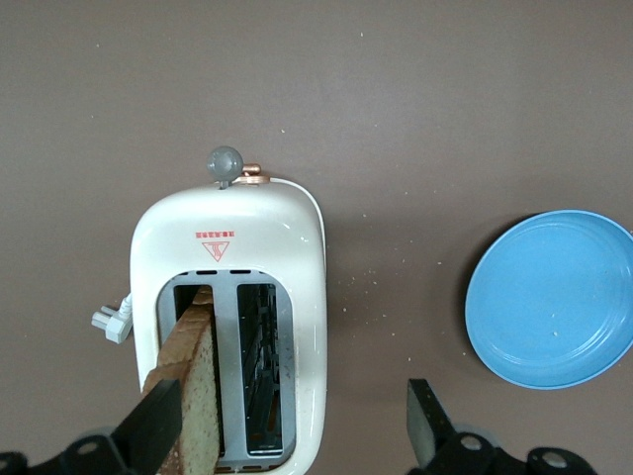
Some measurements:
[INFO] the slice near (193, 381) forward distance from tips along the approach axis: 48 millimeters.
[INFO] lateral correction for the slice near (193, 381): Left.
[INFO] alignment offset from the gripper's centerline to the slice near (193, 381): Left 61 millimeters, down 21 millimeters.
